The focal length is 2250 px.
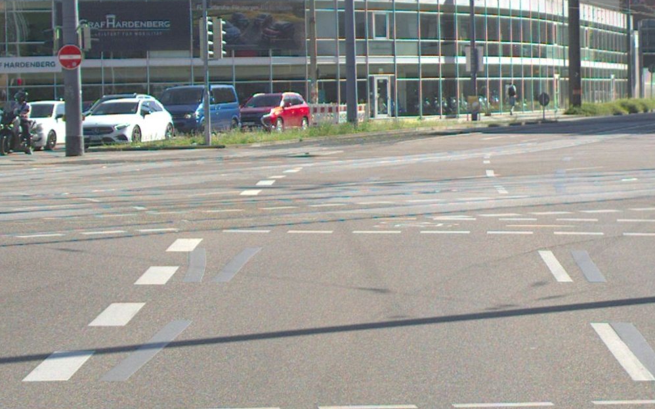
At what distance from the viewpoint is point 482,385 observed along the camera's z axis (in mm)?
12375

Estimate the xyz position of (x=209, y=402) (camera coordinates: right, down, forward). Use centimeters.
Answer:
(-60, 100, 1153)

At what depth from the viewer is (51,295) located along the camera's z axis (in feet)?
57.0

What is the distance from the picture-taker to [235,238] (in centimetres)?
2252

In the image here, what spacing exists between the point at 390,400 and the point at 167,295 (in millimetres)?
6036

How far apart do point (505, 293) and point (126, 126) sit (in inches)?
1843

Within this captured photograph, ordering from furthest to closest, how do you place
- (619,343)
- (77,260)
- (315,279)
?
(77,260) > (315,279) > (619,343)

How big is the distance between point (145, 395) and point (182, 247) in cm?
970

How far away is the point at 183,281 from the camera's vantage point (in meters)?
18.5

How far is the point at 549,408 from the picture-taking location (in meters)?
11.2

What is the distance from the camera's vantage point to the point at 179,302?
16884mm

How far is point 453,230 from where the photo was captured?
2330 cm

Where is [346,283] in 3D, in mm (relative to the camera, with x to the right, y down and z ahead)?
(159, 638, 18323)

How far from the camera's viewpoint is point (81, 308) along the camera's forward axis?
16341 mm

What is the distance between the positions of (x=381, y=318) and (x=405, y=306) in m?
0.73

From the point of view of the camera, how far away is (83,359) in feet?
44.2

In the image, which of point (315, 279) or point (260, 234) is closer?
point (315, 279)

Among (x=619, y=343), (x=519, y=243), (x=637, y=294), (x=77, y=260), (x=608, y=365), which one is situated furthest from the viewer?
(x=519, y=243)

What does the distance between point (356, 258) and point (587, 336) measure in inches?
230

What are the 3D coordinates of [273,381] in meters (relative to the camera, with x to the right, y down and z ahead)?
(-0.30, 0.97, 12.48)

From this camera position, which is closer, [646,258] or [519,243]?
[646,258]

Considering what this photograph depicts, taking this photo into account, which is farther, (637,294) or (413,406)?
(637,294)

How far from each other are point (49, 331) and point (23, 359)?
1.60 meters
